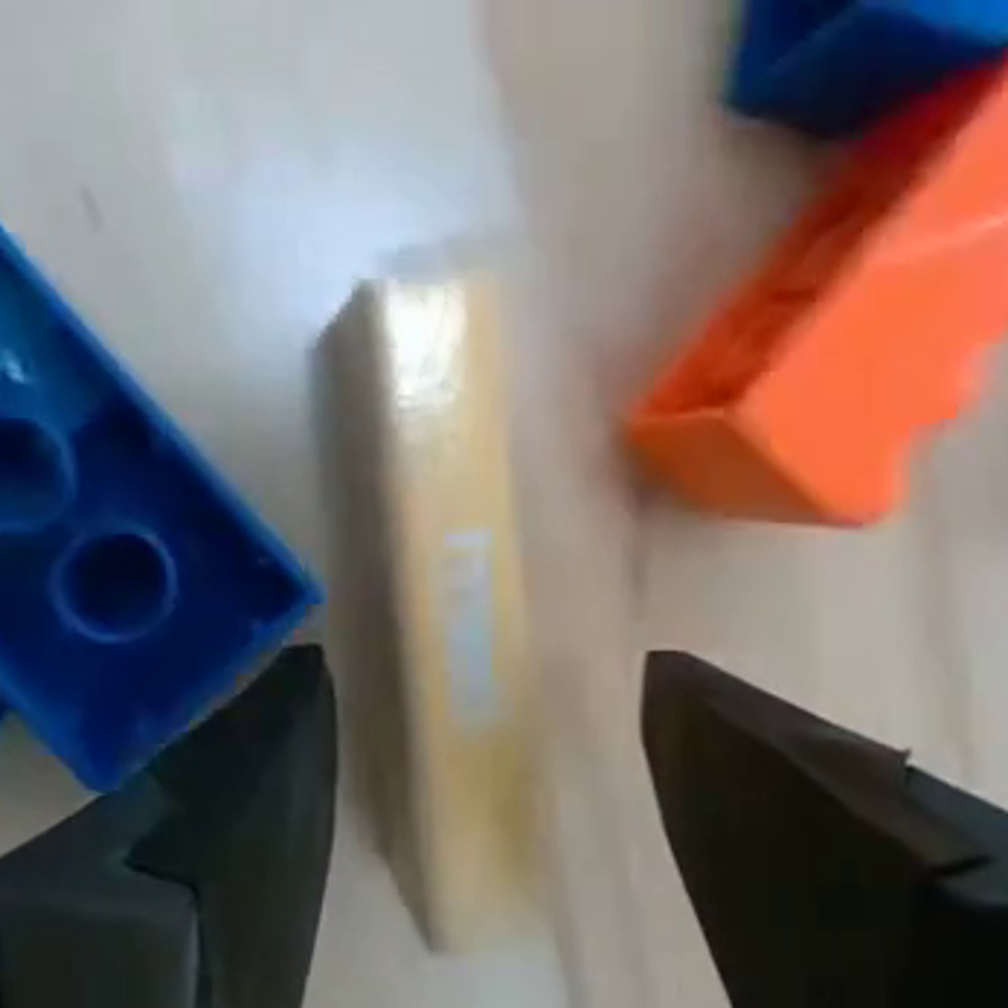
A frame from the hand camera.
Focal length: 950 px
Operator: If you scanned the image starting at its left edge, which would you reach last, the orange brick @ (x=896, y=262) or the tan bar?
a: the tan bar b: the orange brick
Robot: b
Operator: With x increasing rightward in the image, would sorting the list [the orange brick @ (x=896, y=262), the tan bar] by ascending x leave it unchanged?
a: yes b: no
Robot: b
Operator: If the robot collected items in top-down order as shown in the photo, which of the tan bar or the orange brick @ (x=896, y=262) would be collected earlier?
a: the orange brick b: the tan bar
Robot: a
